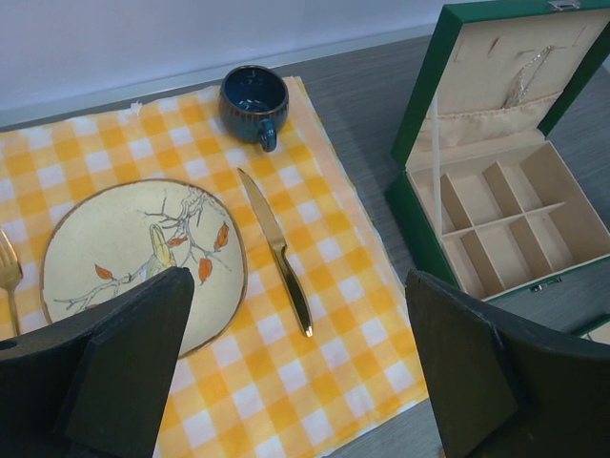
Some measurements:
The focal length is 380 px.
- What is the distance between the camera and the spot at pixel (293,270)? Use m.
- 0.420 m.
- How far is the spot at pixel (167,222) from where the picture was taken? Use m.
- Maybe 0.408 m.
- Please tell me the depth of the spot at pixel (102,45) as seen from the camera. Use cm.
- Close to 43.7 cm.
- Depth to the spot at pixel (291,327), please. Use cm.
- Maybe 39.6 cm.
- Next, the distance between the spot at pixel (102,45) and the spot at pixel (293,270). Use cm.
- They're about 34.7 cm apart.
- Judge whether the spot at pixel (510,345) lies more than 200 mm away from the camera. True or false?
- False.
